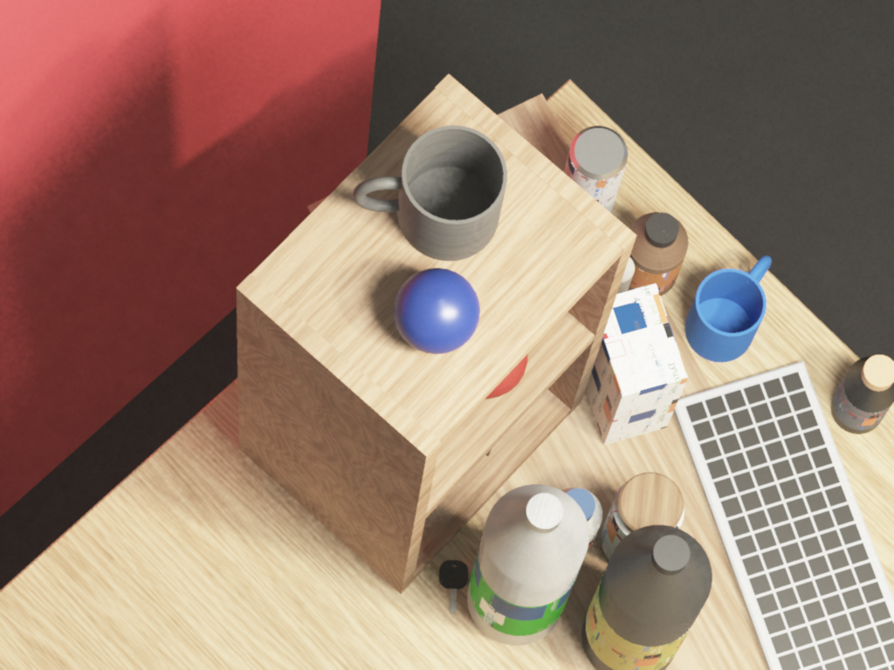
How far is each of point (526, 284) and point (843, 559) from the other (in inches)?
22.07

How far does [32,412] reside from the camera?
358.0 cm

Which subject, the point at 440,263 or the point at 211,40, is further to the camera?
the point at 211,40

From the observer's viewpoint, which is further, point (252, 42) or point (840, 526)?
point (252, 42)

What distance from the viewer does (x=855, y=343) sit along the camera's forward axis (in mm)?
3934

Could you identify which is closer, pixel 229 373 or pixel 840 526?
pixel 840 526

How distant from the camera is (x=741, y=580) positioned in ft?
9.681

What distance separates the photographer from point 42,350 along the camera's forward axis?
342.9 centimetres

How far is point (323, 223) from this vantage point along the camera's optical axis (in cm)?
255.8

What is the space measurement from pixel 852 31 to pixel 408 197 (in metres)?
1.692

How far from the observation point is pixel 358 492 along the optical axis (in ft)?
9.060

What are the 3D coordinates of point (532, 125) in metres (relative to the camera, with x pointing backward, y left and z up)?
(-3.090, -0.081, 0.199)

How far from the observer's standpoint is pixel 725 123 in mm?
4013

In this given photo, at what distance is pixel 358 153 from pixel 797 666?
1.096m

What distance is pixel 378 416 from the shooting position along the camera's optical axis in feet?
8.264

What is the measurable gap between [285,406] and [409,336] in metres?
0.258

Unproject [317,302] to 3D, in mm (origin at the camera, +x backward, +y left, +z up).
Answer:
(-2538, 101, 26)
